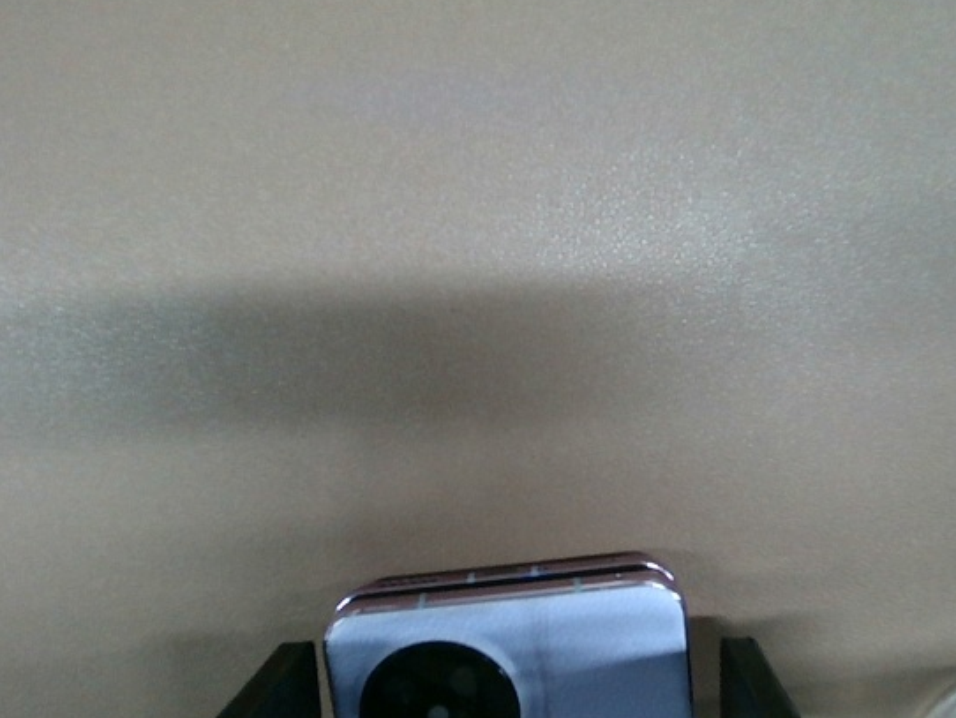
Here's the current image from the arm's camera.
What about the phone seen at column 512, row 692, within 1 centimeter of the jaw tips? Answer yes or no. No.
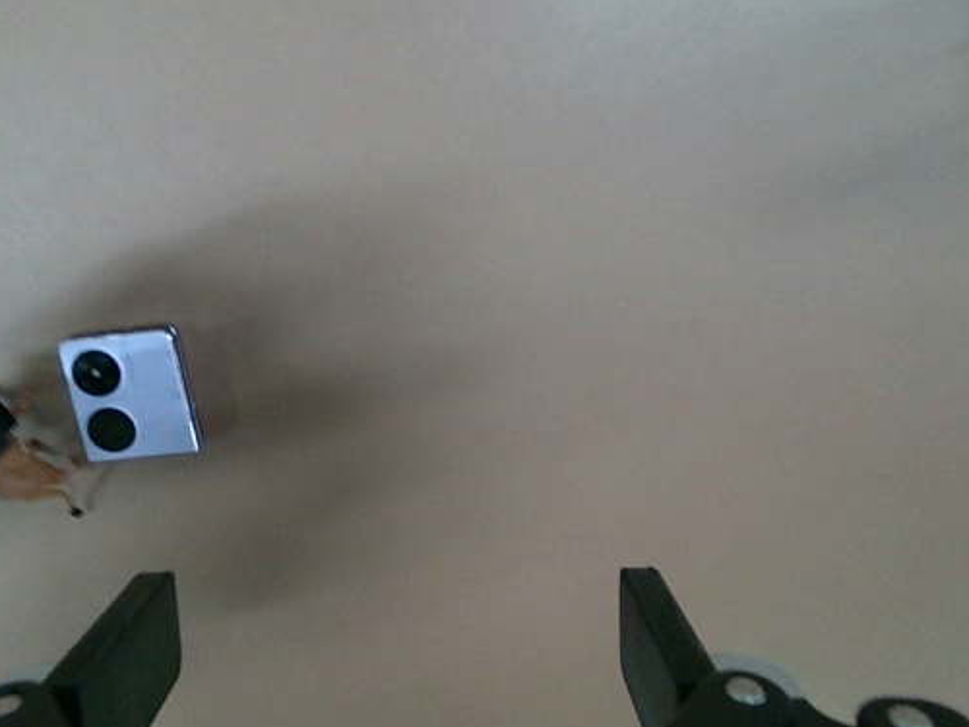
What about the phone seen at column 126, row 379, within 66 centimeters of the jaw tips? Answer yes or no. Yes.
